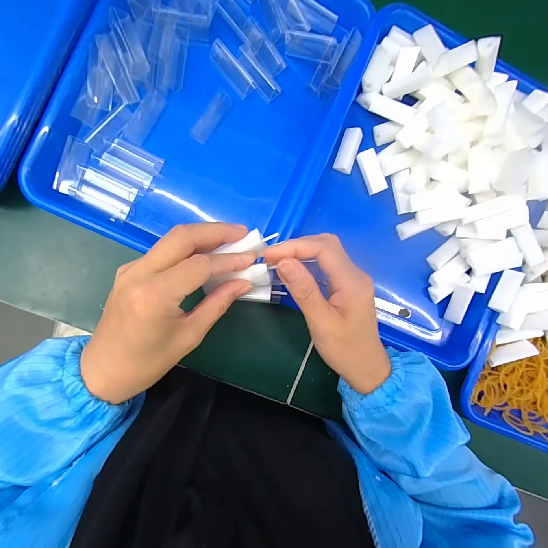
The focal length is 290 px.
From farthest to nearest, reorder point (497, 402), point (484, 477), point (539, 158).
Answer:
point (497, 402) > point (539, 158) > point (484, 477)

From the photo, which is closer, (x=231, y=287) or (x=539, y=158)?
(x=231, y=287)

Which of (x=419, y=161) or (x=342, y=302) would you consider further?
(x=419, y=161)

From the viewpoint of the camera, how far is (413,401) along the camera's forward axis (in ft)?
0.76

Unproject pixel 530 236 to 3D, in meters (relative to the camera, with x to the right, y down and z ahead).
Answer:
(0.265, -0.038, 0.304)

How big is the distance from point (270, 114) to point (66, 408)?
1.049ft

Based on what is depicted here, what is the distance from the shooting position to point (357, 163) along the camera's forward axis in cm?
32.2

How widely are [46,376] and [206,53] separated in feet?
1.06

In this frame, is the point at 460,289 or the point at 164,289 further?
the point at 460,289

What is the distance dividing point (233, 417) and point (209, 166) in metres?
0.25

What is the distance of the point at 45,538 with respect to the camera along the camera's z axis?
0.14 m

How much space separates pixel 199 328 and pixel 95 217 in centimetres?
17.6

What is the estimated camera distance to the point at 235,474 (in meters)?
0.18

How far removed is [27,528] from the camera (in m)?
0.14

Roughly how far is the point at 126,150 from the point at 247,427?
0.932 feet

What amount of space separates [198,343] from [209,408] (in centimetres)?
5.4

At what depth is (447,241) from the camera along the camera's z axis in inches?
13.27

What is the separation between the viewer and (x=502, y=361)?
34.1 centimetres

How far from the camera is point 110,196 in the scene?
299 millimetres

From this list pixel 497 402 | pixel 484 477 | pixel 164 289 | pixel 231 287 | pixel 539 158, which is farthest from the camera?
pixel 497 402

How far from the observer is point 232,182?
0.32m

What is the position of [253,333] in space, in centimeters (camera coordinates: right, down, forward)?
(-2.3, 6.6, 32.8)

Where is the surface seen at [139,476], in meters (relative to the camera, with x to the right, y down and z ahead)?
(-0.072, 0.109, 0.158)
